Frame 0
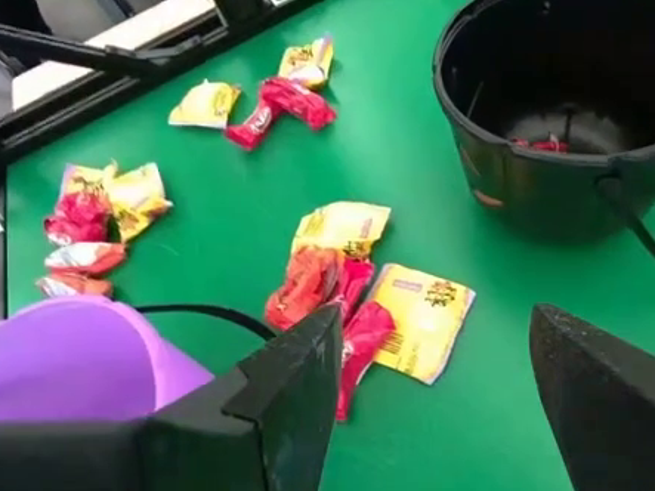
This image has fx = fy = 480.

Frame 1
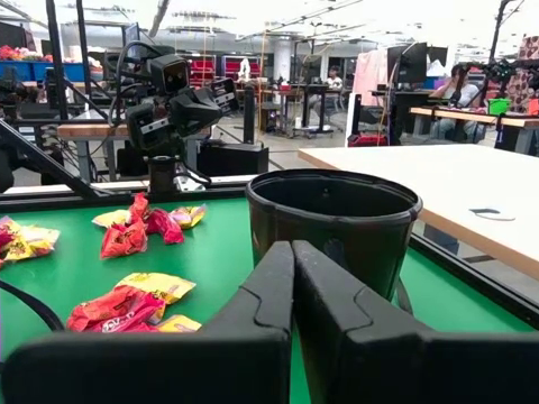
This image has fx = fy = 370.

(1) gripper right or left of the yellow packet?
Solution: Right
